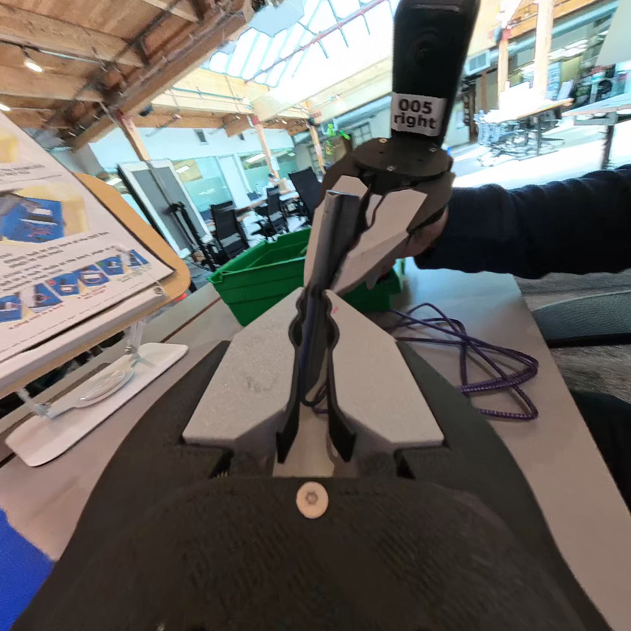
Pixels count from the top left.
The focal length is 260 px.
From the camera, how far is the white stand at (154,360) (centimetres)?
45.1

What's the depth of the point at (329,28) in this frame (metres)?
4.865

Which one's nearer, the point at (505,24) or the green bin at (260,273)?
green bin at (260,273)

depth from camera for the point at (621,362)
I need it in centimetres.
103.1

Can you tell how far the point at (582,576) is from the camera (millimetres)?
121

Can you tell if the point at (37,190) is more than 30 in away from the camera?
no

